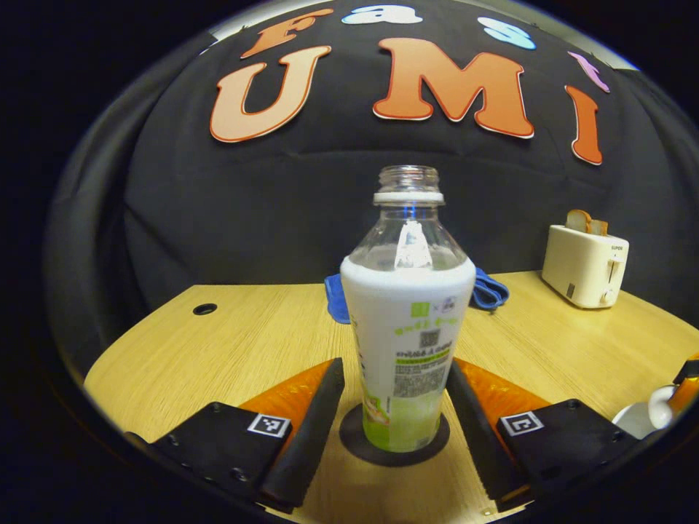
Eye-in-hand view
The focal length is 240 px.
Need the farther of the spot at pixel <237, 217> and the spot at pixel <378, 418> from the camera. The spot at pixel <237, 217>.
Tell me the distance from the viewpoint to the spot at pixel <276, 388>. ~106 mm.
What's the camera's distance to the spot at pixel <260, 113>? ~346 mm.
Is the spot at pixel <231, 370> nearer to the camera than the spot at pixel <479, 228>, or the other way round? The spot at pixel <231, 370>.
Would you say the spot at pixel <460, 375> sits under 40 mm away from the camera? No.
